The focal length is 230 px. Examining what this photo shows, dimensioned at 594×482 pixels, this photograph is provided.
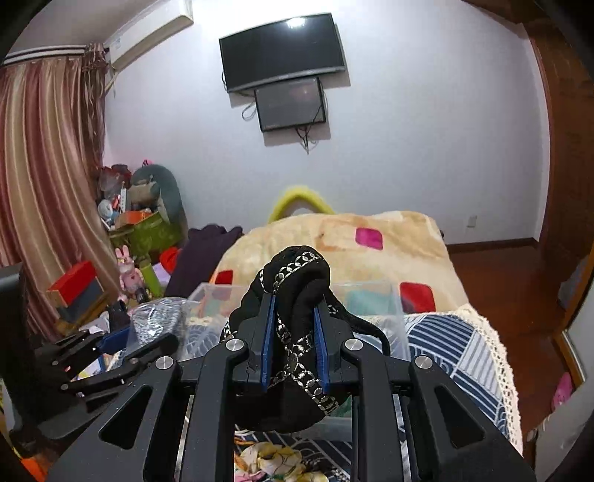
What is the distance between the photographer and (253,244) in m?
0.717

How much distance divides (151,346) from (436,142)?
1.579 m

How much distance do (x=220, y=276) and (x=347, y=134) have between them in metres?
1.084

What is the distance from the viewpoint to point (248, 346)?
7.7 centimetres

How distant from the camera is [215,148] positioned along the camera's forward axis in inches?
54.63

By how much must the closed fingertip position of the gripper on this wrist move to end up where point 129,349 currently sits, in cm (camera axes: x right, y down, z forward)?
(-14.2, 5.3, 2.0)

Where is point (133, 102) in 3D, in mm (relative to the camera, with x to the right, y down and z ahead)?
(-1275, -1175, 1257)

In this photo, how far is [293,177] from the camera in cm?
140.4

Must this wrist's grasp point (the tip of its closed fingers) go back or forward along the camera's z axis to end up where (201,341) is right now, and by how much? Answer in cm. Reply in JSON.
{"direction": "forward", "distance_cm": 13.9}

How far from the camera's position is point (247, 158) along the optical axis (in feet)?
4.574

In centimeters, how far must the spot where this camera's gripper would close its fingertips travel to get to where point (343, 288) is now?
13.5

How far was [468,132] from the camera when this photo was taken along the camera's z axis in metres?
1.011

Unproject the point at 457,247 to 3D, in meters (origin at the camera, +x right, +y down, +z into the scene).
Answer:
(1.261, 0.011, 1.395)

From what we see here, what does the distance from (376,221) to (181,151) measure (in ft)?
4.657

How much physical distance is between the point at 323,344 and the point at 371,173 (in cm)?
140.5

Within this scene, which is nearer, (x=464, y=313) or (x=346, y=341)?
(x=346, y=341)

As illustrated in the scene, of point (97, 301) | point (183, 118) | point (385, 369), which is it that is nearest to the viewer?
point (385, 369)

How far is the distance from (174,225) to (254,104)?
103.5 cm

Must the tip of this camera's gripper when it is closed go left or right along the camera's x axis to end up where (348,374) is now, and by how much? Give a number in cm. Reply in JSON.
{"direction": "right", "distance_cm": 1.8}

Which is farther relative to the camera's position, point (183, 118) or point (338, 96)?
point (183, 118)

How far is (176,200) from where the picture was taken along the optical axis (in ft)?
4.912

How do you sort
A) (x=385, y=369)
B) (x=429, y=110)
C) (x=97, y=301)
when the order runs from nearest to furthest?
(x=385, y=369) < (x=97, y=301) < (x=429, y=110)

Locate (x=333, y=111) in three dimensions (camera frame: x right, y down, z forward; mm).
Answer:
(252, -793, 1164)

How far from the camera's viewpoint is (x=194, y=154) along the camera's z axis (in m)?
1.423

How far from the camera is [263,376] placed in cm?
6.5

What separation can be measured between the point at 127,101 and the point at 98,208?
92.9cm

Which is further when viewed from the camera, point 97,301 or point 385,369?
point 97,301
